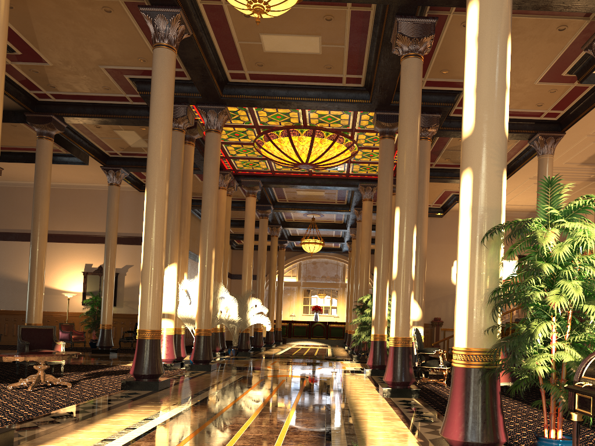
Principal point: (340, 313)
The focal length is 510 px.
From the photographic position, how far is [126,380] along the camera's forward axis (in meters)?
7.64

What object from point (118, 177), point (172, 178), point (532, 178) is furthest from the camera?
point (532, 178)

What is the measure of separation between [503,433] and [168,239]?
935 centimetres

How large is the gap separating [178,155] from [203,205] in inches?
50.1

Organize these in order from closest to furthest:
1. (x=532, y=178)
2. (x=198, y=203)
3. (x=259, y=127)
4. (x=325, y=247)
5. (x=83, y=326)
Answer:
(x=259, y=127) → (x=532, y=178) → (x=83, y=326) → (x=198, y=203) → (x=325, y=247)

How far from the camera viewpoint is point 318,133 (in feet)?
42.7

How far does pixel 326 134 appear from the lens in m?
13.1

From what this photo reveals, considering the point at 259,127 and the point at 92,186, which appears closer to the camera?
the point at 259,127

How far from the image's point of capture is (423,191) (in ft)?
37.2

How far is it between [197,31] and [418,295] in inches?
263

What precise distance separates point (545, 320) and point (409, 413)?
3.15 m

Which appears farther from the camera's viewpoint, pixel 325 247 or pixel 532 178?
pixel 325 247

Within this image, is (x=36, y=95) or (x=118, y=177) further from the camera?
(x=118, y=177)

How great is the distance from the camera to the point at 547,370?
328cm

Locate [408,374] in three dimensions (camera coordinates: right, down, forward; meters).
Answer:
(1.12, 0.95, 7.79)

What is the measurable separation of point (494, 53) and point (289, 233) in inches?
970

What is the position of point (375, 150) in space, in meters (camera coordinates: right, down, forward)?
(1.04, -4.69, 14.54)

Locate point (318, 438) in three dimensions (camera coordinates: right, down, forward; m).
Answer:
(-0.16, 1.18, 4.74)

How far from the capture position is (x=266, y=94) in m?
10.9

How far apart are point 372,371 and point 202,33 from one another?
24.0 ft

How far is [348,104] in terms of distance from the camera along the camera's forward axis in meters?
11.0

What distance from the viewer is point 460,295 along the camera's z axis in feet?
12.7

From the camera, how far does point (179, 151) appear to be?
37.2 ft
